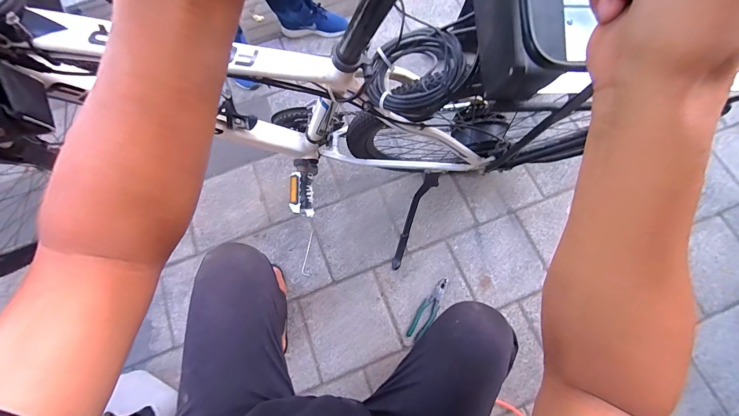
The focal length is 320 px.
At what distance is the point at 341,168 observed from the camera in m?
1.131

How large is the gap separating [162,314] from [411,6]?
4.814ft

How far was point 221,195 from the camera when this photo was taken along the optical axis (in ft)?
3.639

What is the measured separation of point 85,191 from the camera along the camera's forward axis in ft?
0.739

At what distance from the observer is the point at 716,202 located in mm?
1047

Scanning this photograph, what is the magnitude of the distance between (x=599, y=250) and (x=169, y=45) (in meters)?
0.309

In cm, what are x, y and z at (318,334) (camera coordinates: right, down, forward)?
(-15.3, 37.5, 96.3)

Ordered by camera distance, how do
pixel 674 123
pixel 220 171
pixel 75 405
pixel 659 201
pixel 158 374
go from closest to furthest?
pixel 674 123 < pixel 659 201 < pixel 75 405 < pixel 158 374 < pixel 220 171

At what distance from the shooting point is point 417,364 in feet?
1.746

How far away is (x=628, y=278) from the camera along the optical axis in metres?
0.215

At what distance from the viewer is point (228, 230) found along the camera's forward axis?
1.057 meters

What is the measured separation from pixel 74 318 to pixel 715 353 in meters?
1.422

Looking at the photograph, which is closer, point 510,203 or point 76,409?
point 76,409

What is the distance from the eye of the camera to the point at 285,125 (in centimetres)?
78.9

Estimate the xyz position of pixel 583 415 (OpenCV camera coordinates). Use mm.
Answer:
(155, 150, 235)

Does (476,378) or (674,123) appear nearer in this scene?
(674,123)

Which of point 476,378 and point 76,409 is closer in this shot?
point 76,409

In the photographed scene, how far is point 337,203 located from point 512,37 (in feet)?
2.664

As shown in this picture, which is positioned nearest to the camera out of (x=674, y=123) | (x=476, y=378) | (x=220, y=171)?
(x=674, y=123)

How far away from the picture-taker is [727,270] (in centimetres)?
98.6

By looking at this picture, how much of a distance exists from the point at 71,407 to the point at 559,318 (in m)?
0.354

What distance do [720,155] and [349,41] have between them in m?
1.478

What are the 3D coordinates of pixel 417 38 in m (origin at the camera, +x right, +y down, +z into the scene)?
(0.069, -0.242, 0.465)
